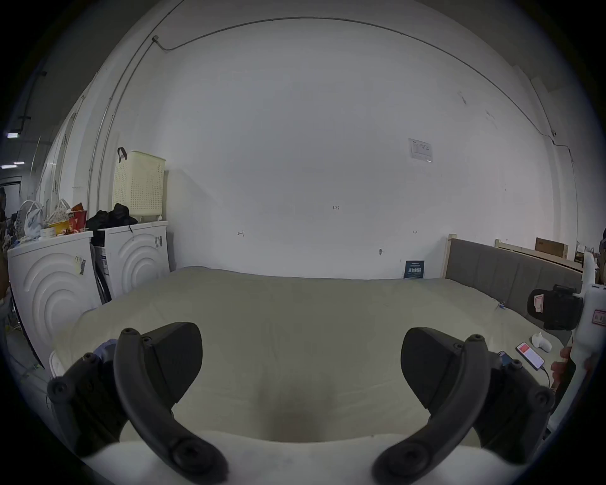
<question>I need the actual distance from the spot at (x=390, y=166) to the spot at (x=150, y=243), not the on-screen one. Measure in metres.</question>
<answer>1.730</answer>
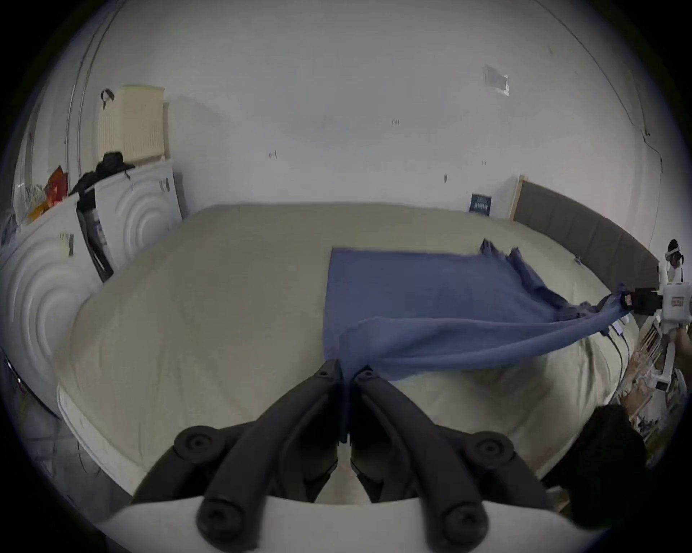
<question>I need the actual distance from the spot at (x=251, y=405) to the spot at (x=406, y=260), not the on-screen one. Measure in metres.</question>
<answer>0.432</answer>
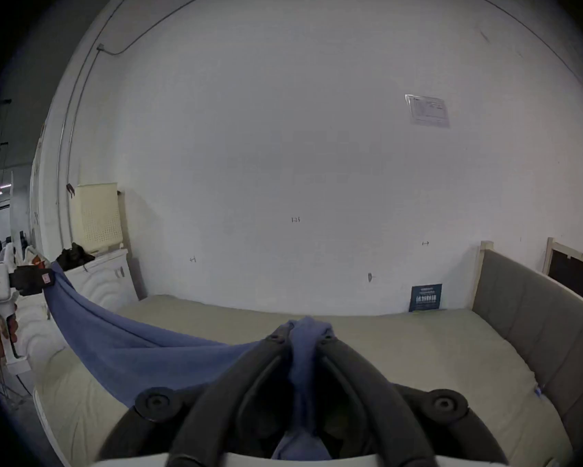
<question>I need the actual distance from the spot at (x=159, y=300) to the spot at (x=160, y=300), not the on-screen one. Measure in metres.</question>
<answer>0.019</answer>
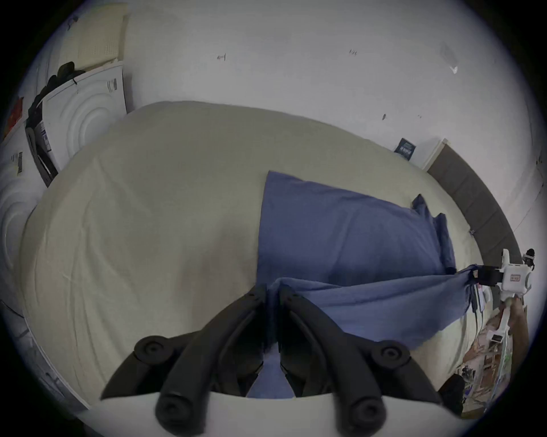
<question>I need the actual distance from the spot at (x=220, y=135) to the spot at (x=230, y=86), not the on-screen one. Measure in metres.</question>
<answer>0.520</answer>
